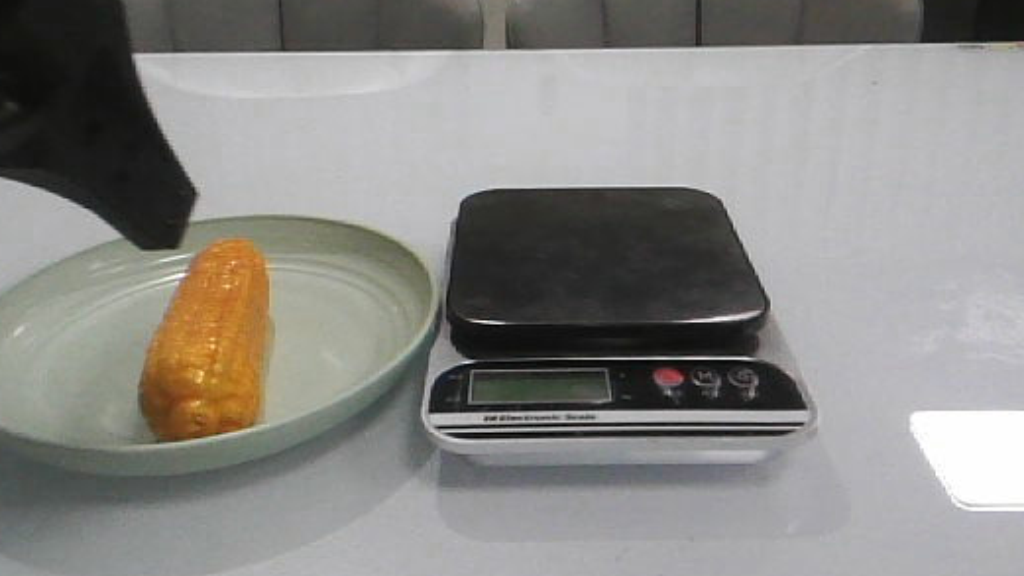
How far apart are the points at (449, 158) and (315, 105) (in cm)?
17.6
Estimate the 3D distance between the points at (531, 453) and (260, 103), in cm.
56.0
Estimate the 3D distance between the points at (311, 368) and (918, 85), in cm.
65.3
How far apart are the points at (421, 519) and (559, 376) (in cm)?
7.8
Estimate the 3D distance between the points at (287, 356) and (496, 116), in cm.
39.0
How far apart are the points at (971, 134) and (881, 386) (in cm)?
37.8
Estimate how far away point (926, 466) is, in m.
0.371
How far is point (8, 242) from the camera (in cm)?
56.4
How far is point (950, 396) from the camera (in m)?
0.414
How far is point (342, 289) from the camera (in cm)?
48.6
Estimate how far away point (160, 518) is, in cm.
34.9
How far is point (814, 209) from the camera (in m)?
0.596
